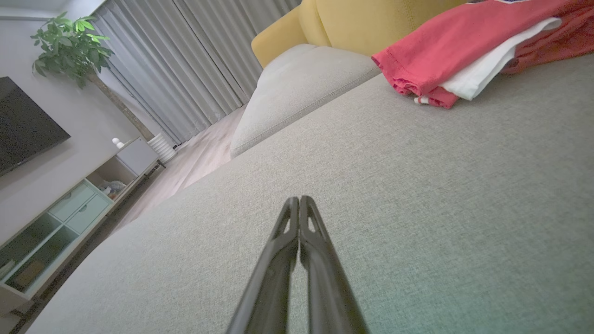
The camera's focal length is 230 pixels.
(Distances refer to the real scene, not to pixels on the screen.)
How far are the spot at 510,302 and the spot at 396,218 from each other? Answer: They're about 7.9 cm apart.
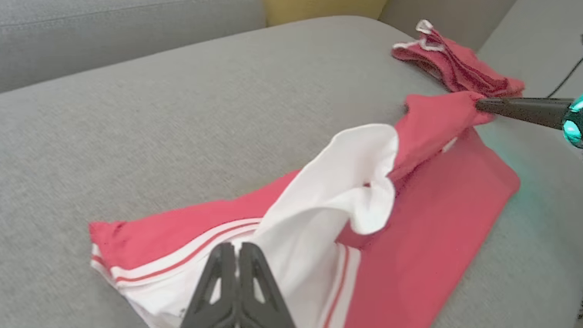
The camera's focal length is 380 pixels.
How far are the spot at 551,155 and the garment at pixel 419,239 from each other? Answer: They're about 35.4 cm apart.
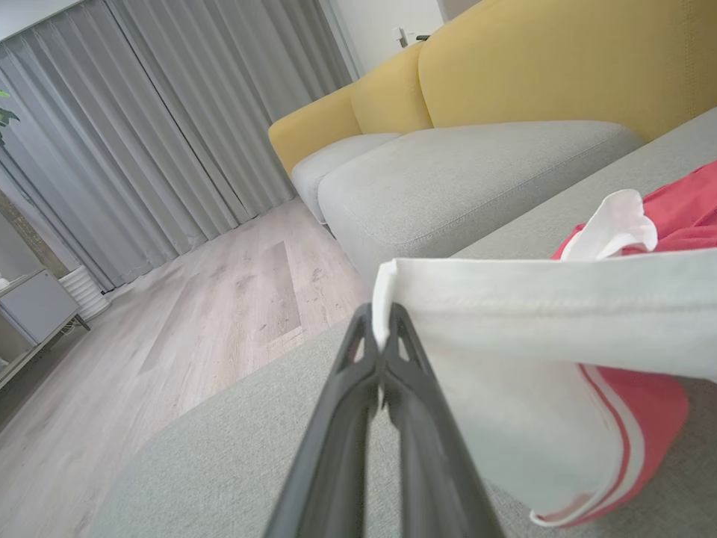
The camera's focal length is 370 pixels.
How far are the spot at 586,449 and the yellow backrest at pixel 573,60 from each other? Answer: They're about 93.3 cm apart.
